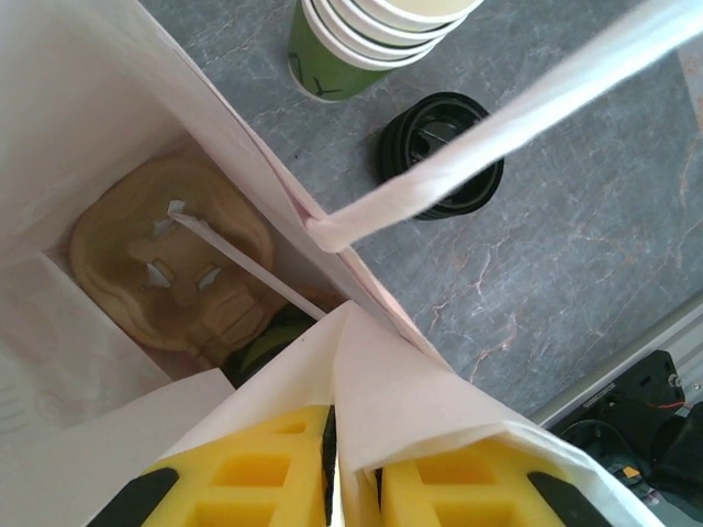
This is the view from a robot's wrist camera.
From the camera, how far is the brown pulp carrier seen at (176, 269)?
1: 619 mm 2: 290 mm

2

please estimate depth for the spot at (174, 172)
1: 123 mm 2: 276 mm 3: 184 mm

2

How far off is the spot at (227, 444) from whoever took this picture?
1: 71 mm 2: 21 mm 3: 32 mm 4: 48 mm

1

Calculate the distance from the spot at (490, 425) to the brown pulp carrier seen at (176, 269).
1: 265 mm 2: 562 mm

1

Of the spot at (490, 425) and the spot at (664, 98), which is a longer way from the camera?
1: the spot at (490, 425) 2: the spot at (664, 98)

2

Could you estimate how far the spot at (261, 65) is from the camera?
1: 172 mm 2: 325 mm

2

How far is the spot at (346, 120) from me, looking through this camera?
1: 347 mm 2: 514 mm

1

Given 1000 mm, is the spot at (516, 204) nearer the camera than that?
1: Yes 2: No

1

